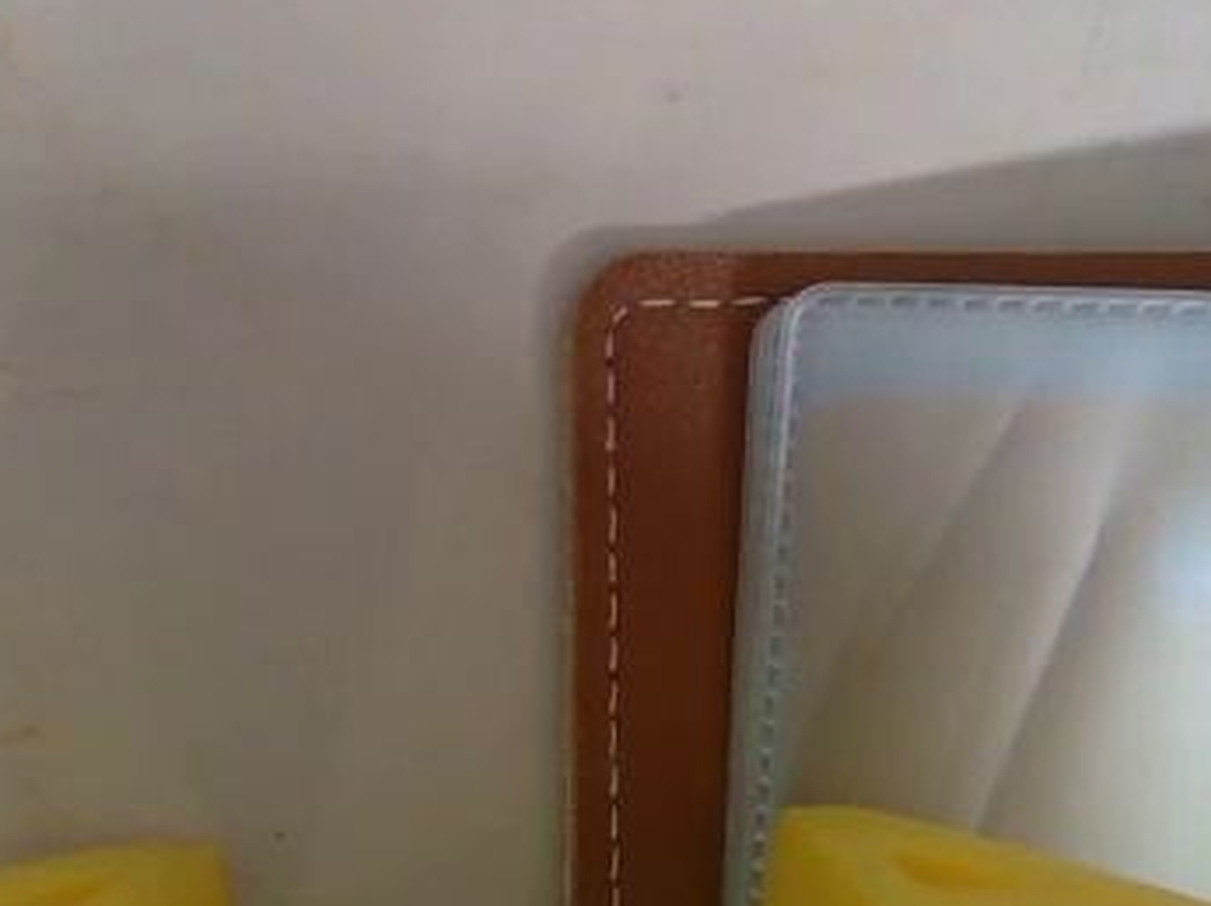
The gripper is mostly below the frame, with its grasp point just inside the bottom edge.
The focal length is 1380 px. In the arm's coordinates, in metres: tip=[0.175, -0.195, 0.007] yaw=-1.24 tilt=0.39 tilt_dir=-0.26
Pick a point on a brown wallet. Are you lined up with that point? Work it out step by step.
Brown wallet: pixel (663, 323)
Going straight down, the gripper lands at: (490, 866)
Gap right in the picture ≈ 0.011 m
Gap up in the picture ≈ 0.038 m
Picture right, in the arm's axes = (cos(yaw), sin(yaw)) = (cos(-1.24), sin(-1.24)) = (0.325, -0.946)
Picture up, in the arm's axes = (-sin(yaw), cos(yaw)) = (0.946, 0.325)
Move = gap right · picture right + gap up · picture up = 0.011 · (0.325, -0.946) + 0.038 · (0.946, 0.325) = (0.040, 0.002) m
New position = tip + move = (0.175, -0.195) + (0.040, 0.002) = (0.215, -0.193) m
Length of the move = √(0.040² + 0.002²) = 0.040 m
Lined up (within 0.02 m)? 0.040 ≥ 0.02, so no
